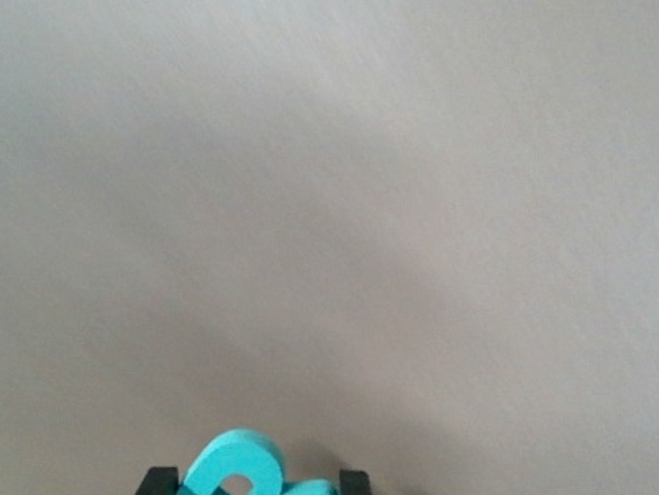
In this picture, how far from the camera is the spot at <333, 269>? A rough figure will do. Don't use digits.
seven inches

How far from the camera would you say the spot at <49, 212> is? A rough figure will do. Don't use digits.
eight inches

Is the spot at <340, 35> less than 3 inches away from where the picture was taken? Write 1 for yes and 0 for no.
0

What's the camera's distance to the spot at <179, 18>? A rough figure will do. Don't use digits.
eight inches

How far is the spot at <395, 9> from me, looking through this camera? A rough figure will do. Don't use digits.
seven inches

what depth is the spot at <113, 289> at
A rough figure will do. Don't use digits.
eight inches

